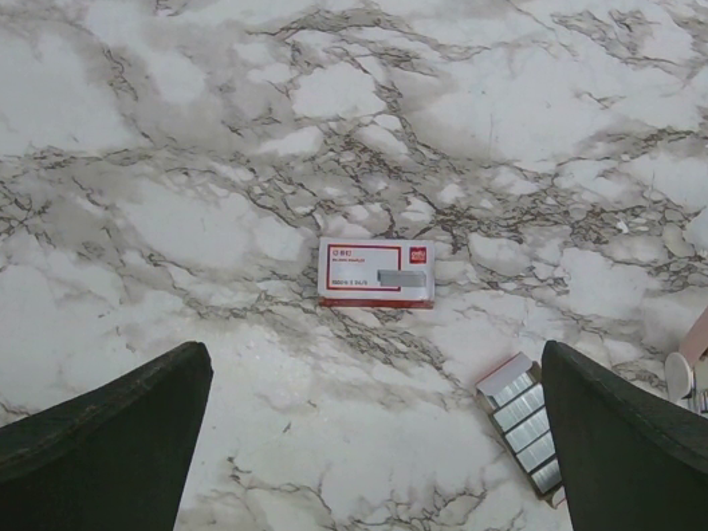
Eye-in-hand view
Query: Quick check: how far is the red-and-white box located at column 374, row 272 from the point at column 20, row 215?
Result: Roughly 21.6 centimetres in a straight line.
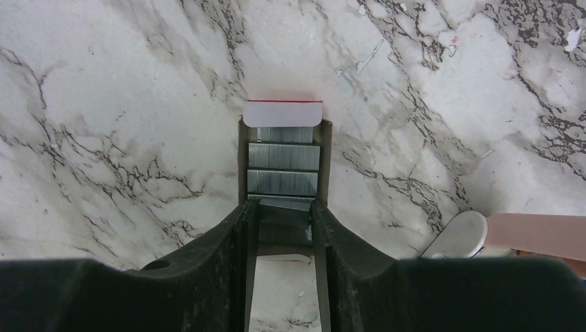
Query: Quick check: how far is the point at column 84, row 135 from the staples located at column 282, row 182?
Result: Roughly 10.7 centimetres in a straight line.
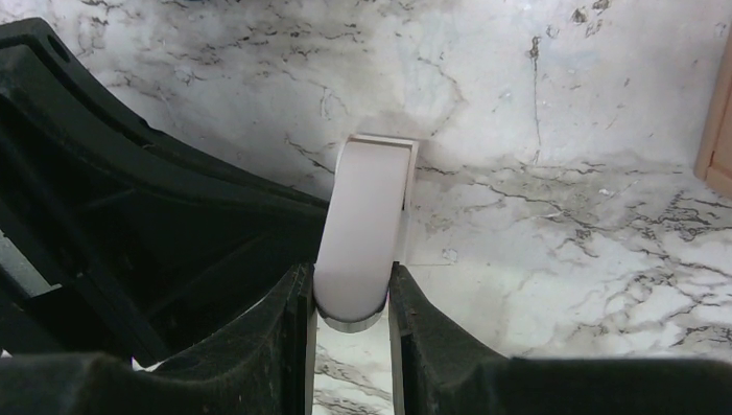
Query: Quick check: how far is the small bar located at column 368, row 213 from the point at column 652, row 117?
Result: Roughly 10.5 centimetres in a straight line.
